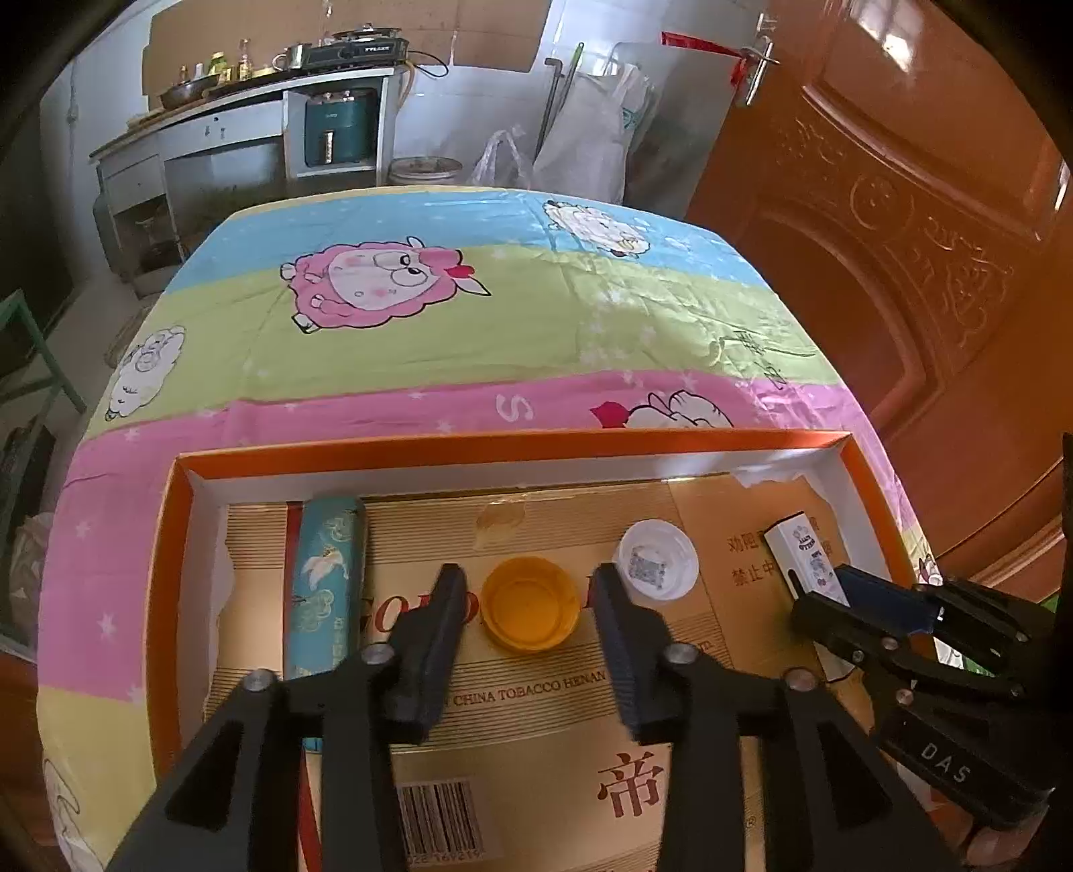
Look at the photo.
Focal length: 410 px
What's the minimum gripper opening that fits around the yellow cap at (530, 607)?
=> 30 millimetres
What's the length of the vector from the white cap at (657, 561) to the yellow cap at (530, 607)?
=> 47 millimetres
